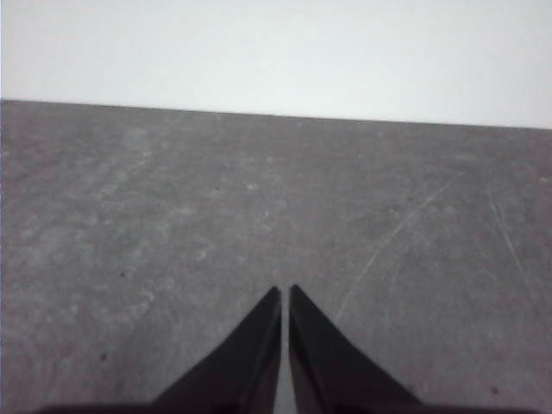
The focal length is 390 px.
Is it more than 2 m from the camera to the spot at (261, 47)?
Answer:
No
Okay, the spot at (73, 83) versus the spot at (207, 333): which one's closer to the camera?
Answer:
spot at (207, 333)
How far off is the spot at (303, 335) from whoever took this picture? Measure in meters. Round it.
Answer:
0.09
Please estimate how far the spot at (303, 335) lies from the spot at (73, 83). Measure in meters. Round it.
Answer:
0.75
